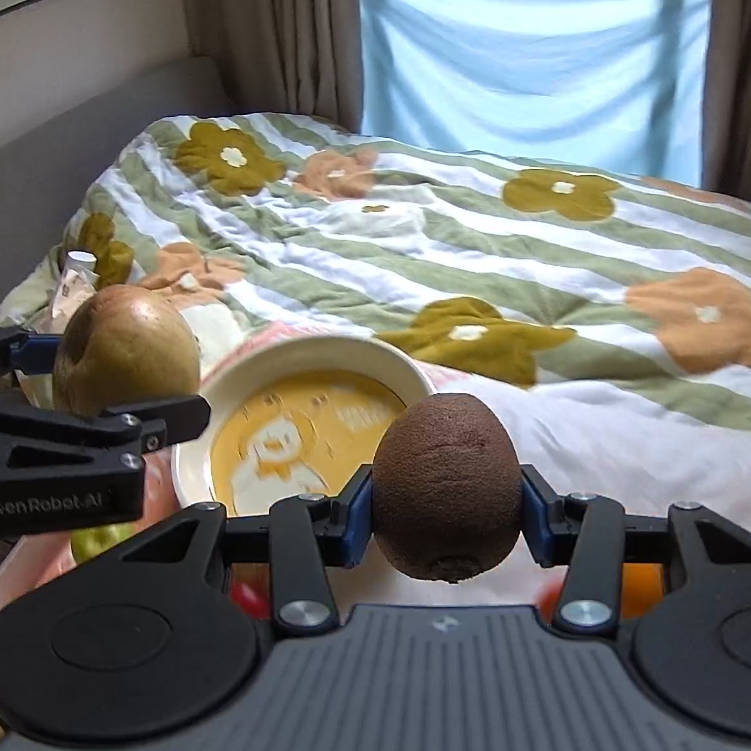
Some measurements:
Moving the brown kiwi over to the plain white cloth near (693, 468) requires a horizontal shift in the frame to the right.
the depth move for the brown kiwi to reach the cream dish near (302, 358), relative to the camera, is farther
the plain white cloth near (693, 468) is the destination; in depth from the camera, the brown kiwi goes farther
